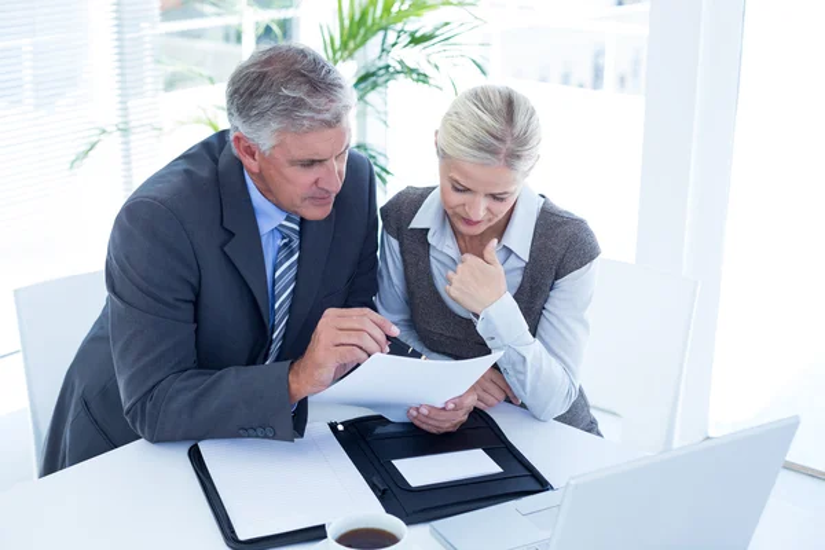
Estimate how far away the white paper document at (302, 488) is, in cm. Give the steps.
Edge pixels: (197, 443), (385, 512)
Physical size ~ 30.8 cm
Size in the image = sqrt((385 - 197)**2 + (512 - 443)**2) = 200 px
Focal length ~ 950 px
Depth = focal length * physical size / size in the image = 950 * 30.8 / 200 = 146.3 cm
